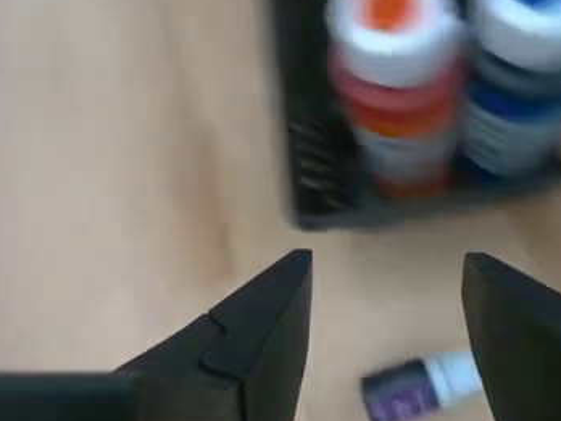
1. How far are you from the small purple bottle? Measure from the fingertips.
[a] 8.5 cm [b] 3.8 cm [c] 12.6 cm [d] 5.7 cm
a
